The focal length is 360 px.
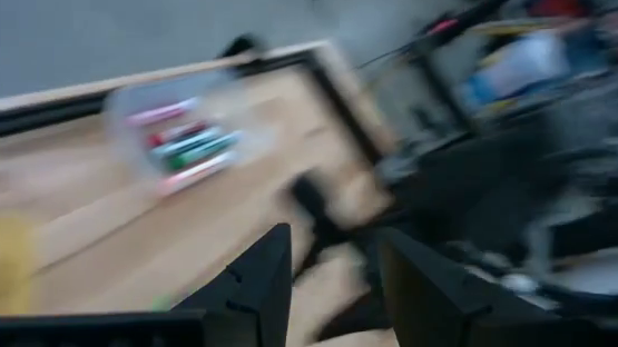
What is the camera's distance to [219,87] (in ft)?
1.772

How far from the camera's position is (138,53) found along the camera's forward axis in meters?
1.597

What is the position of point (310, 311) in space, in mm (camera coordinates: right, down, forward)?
(1, 199, 514)

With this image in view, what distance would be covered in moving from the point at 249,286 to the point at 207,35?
2.108 m

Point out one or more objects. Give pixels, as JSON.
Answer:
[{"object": "clear bin", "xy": [176, 142]}]

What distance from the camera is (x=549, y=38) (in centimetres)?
89.9

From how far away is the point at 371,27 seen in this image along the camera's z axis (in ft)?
11.565

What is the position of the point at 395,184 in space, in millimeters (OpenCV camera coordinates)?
(190, 23, 791)

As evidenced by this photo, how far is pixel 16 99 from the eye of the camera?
0.371 m

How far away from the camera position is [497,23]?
1.091 meters

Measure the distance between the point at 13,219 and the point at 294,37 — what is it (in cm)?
243.7

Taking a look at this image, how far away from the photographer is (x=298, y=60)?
77.3 cm

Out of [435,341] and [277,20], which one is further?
[277,20]

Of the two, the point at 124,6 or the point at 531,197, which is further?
the point at 124,6

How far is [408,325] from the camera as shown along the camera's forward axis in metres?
0.084

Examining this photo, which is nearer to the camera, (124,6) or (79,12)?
(79,12)

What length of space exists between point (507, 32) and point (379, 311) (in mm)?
1103

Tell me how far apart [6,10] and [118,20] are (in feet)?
1.330
